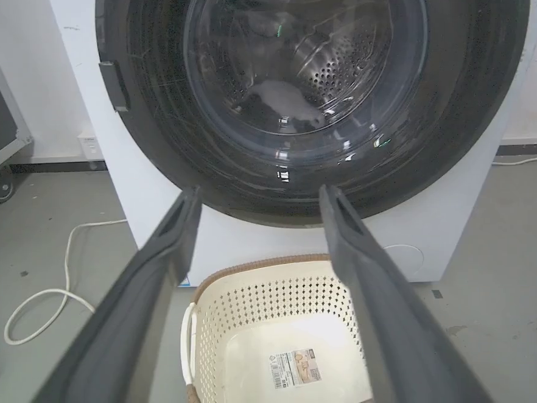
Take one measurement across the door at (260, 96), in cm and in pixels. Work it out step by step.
Actual size ≈ 48.1 cm
Edges: (109, 96), (505, 96)
Apparent size = 505 - 109 = 396 px
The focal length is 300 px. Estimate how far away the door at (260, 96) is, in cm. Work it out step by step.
Depth = focal length · actual size / apparent size = 300 · 48.1 / 396 = 36.4 cm
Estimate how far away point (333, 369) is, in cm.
50.6
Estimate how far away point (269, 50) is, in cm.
41.2
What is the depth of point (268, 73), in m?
0.43
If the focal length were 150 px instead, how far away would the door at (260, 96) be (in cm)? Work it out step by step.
Depth = focal length · actual size / apparent size = 150 · 48.1 / 396 = 18.2 cm
